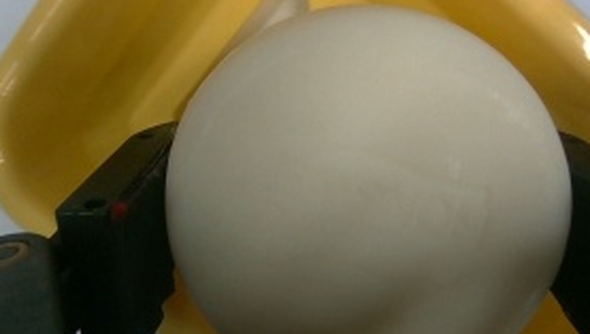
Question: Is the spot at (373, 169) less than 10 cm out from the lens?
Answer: yes

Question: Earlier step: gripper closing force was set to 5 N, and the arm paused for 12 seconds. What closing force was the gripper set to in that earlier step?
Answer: 5 N

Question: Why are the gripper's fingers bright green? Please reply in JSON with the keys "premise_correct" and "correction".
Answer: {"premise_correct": false, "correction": "The gripper's fingers are black, not bright green."}

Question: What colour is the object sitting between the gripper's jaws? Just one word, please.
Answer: White

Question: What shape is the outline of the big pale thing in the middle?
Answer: Round, like a circle

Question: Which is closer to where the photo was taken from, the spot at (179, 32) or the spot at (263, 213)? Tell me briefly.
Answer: Pretty sure it's the spot at (263, 213).

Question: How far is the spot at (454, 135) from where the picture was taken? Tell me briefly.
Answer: 7 cm from the camera.

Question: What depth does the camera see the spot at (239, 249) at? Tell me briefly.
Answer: About 7 cm.

